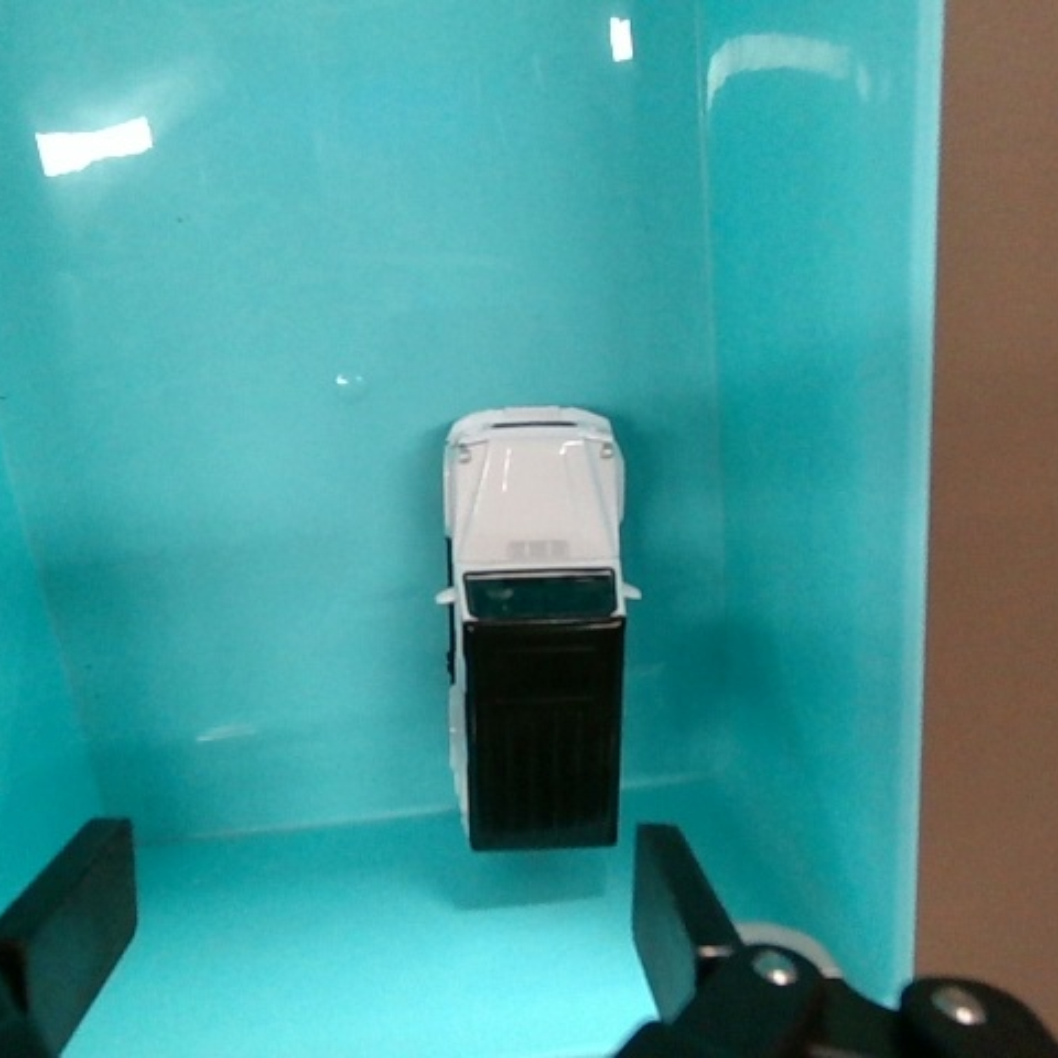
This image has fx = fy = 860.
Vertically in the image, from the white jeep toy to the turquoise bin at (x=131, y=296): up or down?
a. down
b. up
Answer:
b
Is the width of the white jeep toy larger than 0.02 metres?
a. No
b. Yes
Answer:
b
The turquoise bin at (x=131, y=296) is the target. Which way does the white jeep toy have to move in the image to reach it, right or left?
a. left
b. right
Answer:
a
